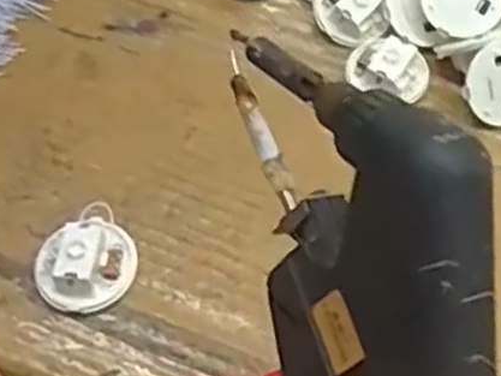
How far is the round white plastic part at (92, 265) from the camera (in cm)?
34.0
